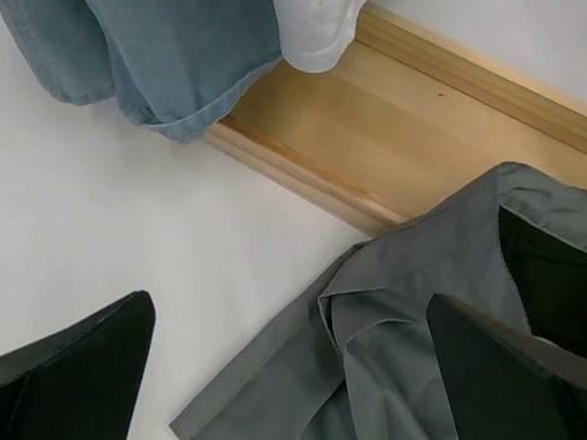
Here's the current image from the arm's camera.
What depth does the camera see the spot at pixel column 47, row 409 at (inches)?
Roughly 3.4 inches.
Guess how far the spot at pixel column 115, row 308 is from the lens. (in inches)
Roughly 5.0 inches.
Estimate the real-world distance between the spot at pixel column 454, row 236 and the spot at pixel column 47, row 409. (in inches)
Roughly 11.7 inches.
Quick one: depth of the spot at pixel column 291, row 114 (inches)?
Roughly 21.2 inches.
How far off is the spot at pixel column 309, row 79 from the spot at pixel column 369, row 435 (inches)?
Roughly 15.6 inches.
